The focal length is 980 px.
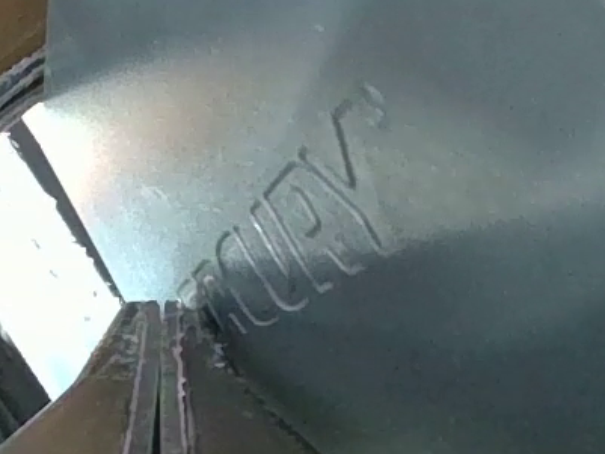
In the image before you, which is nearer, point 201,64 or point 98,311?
point 201,64

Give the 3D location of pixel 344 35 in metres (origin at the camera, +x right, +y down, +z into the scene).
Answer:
(0.004, -0.019, 0.096)

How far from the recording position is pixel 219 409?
0.10 m

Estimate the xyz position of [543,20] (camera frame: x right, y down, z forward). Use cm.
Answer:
(1.8, -1.6, 7.6)

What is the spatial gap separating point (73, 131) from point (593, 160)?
10.4cm

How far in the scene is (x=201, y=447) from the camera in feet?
0.29

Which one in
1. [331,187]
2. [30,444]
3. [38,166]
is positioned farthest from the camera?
[38,166]

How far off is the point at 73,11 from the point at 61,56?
0.50 inches

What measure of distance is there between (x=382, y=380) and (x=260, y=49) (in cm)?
4.2

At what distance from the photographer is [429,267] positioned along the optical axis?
0.10 metres

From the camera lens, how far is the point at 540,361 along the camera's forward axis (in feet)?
0.32

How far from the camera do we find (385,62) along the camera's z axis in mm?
93

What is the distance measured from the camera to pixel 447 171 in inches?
3.67

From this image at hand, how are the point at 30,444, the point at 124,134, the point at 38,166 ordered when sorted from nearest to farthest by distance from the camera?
the point at 30,444 < the point at 124,134 < the point at 38,166

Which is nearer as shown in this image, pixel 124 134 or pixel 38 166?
pixel 124 134

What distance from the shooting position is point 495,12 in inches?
3.10

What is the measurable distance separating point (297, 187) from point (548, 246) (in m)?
0.04

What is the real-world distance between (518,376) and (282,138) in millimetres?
37

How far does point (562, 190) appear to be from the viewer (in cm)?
8.3

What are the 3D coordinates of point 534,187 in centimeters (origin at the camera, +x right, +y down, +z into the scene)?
(1.9, -0.3, 8.5)

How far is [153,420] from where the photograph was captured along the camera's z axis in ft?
0.32
